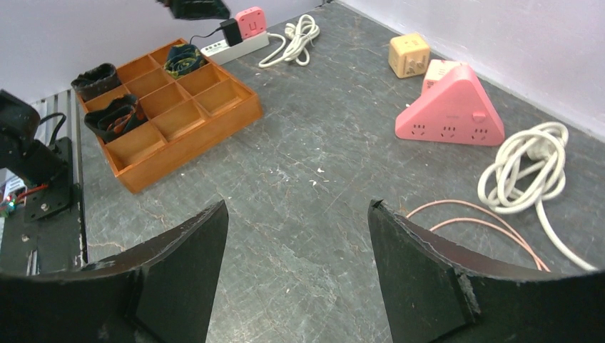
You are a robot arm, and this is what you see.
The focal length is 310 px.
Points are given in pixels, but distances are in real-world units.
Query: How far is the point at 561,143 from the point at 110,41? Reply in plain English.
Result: Straight-line distance, the point at 561,143 to the point at 110,41: 891 mm.
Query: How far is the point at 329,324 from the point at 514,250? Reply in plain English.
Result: Straight-line distance, the point at 329,324 to the point at 514,250: 228 mm.
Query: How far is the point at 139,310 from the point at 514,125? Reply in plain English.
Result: Straight-line distance, the point at 139,310 to the point at 514,125: 552 mm.
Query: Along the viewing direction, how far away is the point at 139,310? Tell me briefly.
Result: The depth of the point at 139,310 is 68 mm.
